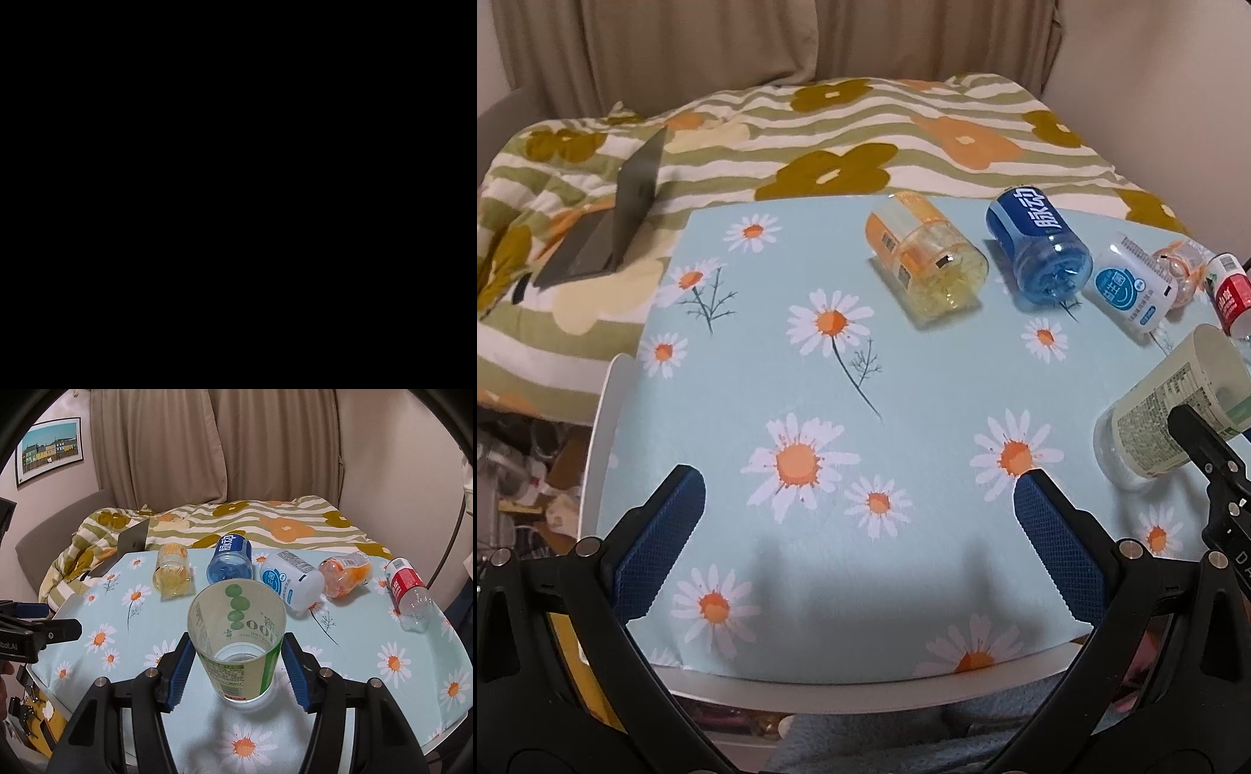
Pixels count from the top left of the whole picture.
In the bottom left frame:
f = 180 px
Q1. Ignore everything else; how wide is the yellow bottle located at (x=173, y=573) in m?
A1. 0.056

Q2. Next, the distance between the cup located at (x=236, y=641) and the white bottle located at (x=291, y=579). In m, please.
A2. 0.101

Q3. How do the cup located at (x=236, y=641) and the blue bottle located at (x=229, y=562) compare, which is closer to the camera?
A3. cup

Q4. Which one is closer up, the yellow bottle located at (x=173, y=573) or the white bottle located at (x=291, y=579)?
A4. white bottle

